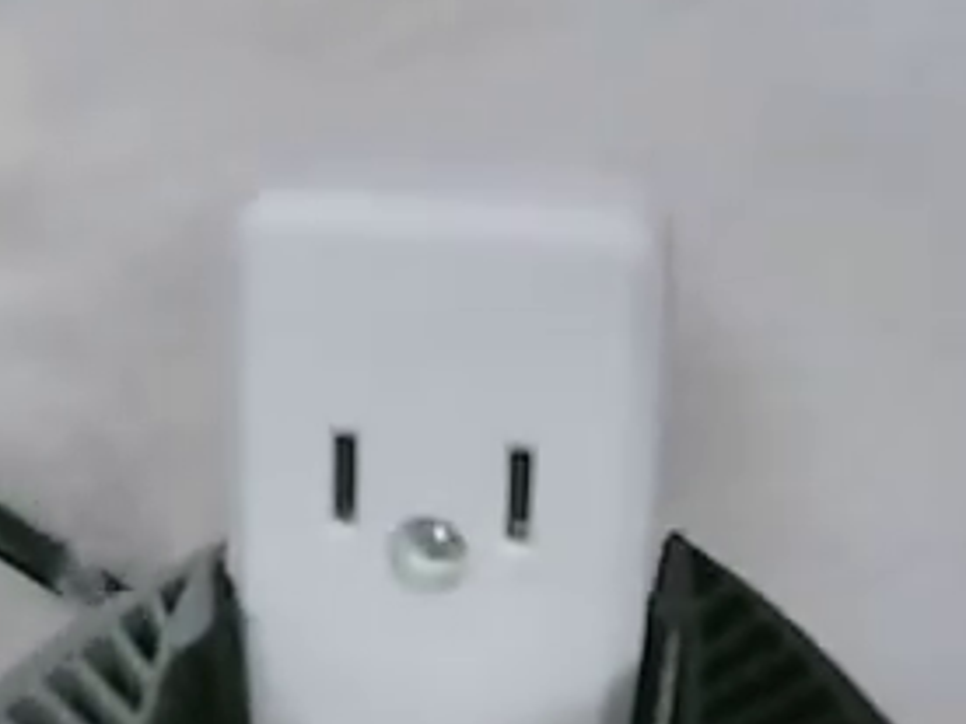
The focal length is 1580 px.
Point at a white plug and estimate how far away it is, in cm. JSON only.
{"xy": [453, 355], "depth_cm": 10.4}
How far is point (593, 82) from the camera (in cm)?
15.3
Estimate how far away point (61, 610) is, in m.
0.181
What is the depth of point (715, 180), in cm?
15.6
